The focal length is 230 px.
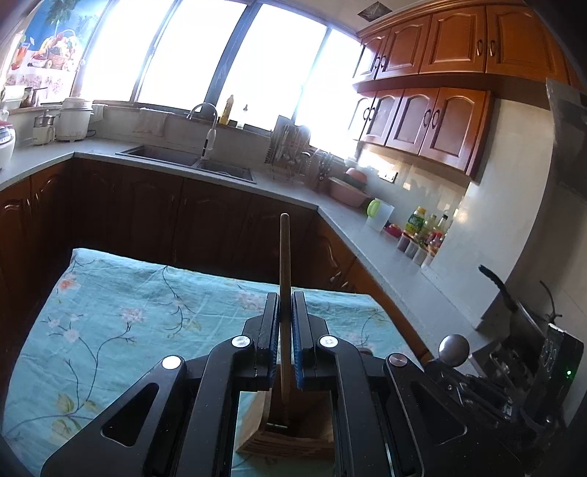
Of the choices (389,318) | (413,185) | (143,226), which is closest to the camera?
(389,318)

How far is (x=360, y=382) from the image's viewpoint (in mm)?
57

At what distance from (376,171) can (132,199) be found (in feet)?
5.480

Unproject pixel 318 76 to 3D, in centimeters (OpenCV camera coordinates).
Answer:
(29.3, -134.2, 148.4)

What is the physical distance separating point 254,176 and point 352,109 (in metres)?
0.980

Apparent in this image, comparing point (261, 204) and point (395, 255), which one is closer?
point (395, 255)

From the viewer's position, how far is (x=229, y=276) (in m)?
1.303

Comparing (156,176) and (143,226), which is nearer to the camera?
(156,176)

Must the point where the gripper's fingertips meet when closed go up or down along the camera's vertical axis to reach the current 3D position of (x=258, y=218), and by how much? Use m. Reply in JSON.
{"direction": "up", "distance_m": 0.150}

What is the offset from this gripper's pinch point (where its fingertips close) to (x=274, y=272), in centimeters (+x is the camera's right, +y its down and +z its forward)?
(-4.8, 15.1, 121.2)

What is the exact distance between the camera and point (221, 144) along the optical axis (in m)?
1.397

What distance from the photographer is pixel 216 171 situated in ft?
3.900

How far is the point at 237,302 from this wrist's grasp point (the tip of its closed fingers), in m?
0.324

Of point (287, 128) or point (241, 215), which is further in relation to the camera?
point (287, 128)

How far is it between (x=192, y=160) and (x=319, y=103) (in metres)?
1.114

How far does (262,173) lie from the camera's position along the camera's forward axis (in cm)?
146.8

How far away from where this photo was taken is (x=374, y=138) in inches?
48.64

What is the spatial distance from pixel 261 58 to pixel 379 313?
72.61 inches

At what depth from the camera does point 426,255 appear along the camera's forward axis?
86.7 centimetres

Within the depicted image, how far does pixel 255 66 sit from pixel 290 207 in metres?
1.208

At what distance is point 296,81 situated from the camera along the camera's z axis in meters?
1.477

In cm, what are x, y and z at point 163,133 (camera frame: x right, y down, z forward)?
(-82.4, -74.0, 128.2)

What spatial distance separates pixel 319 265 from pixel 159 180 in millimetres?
884

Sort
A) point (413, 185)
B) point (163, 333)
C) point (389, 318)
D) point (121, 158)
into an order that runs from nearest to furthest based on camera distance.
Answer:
point (163, 333), point (389, 318), point (121, 158), point (413, 185)

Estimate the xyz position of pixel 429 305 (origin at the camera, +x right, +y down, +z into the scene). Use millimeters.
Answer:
(466, 204, 588)

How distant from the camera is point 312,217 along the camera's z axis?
1.219 m

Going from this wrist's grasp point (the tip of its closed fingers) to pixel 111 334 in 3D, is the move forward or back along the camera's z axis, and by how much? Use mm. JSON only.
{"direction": "forward", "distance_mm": 120}
